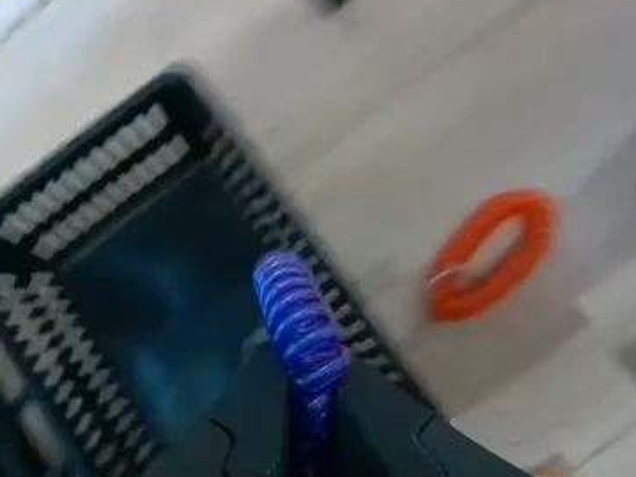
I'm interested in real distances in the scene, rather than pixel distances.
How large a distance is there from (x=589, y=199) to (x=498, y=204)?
38 millimetres

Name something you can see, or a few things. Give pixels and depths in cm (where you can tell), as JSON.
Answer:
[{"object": "black mesh basket", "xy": [135, 288]}, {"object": "coil", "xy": [298, 373], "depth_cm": 8.8}]

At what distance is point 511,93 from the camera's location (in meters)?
0.256

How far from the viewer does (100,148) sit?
0.689ft

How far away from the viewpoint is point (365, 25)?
0.858ft

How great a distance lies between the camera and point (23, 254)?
0.221m

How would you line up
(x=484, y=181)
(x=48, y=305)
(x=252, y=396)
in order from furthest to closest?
(x=484, y=181), (x=48, y=305), (x=252, y=396)

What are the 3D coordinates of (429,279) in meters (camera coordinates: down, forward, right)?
(0.017, 0.242, 0.045)

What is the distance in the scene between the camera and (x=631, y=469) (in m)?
0.234

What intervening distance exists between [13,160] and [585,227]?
0.827ft

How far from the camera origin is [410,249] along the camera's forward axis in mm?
247

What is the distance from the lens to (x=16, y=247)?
0.216m

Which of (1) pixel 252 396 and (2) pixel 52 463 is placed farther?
(2) pixel 52 463

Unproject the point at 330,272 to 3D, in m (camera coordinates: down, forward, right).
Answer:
(0.012, 0.210, 0.004)

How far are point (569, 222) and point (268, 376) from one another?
7.73 inches

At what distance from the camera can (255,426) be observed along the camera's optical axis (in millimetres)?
70

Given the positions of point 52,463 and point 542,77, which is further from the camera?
point 542,77

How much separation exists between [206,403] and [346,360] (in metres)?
0.163
